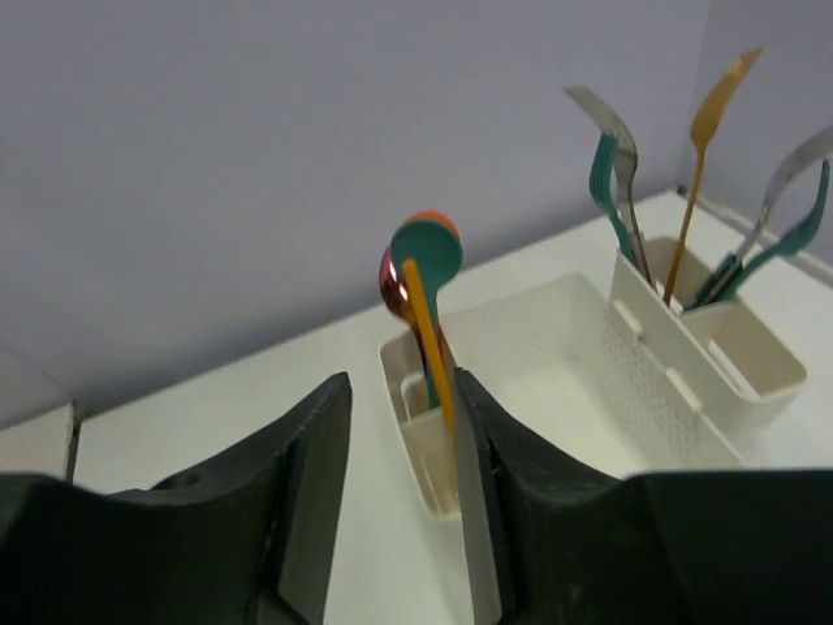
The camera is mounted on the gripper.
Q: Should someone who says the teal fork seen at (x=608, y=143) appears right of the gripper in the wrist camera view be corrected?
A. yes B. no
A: B.
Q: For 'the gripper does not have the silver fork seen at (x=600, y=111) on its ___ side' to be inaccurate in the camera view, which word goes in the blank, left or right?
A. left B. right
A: B.
